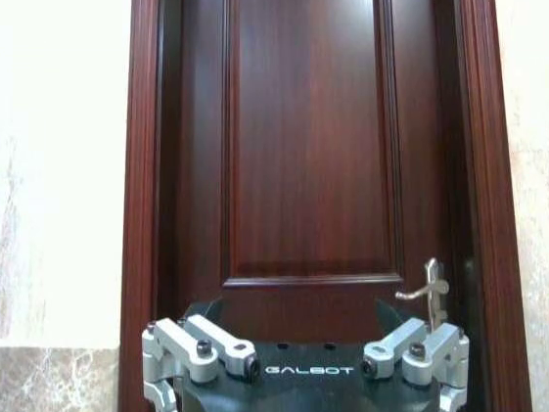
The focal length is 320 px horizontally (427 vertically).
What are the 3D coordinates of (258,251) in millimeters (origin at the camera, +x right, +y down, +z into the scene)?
(-39, 86, 804)

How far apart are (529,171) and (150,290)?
0.841m

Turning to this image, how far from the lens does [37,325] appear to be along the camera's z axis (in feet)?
2.440

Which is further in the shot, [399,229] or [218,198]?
[218,198]

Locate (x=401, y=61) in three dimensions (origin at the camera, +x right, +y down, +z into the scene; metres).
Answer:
(0.330, -0.282, 0.808)

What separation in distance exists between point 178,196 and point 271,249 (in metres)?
0.263

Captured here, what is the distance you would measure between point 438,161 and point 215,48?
2.058 ft

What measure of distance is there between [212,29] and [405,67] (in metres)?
0.526

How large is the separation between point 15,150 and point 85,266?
0.979 ft

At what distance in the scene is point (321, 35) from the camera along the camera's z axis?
848 millimetres

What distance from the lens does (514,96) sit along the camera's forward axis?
670mm

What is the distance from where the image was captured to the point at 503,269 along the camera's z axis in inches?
24.51

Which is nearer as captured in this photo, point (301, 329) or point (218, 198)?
point (301, 329)

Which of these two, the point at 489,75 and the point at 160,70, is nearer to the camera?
the point at 489,75

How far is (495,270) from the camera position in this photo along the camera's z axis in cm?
62.7

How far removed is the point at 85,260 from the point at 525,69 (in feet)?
3.414

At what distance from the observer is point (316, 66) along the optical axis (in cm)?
84.0

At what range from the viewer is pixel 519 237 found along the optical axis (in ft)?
2.100

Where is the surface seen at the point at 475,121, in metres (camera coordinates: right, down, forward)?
(0.434, -0.137, 0.670)

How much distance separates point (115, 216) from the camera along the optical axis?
2.477 feet

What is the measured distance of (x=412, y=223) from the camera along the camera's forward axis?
0.761 metres
